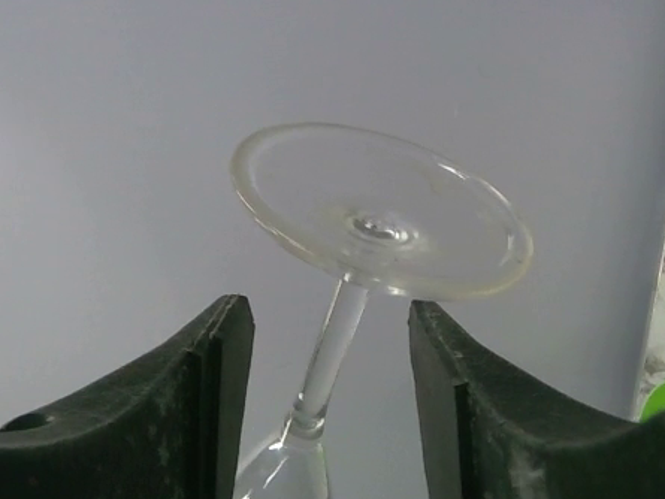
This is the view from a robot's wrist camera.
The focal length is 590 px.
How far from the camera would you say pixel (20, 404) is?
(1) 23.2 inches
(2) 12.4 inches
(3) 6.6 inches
1
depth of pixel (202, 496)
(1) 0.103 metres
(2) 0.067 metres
1
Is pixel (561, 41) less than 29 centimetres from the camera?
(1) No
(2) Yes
1
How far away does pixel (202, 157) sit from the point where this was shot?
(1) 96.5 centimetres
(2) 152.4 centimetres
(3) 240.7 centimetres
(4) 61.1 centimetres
4
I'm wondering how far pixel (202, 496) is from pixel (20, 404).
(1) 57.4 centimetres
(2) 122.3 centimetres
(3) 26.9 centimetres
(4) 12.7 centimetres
1
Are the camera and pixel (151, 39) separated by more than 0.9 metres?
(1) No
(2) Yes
1
